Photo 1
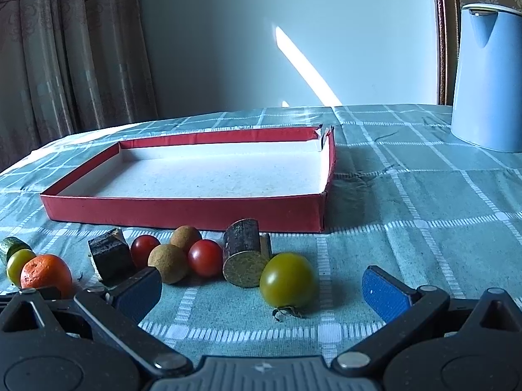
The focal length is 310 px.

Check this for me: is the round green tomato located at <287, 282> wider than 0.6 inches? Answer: yes
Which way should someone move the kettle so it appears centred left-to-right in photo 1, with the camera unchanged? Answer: left
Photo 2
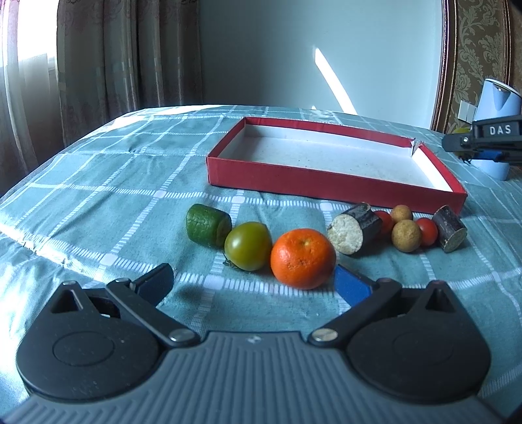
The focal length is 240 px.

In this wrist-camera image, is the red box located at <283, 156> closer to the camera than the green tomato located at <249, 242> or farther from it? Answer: farther
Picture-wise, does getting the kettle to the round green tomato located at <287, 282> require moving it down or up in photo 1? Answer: down
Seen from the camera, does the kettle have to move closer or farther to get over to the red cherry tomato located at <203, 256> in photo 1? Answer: closer
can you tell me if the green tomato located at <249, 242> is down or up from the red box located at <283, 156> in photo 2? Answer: down
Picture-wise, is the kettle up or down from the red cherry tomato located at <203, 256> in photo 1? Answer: up
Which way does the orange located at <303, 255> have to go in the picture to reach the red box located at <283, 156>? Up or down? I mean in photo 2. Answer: up
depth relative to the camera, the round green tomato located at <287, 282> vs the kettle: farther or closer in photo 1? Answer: closer
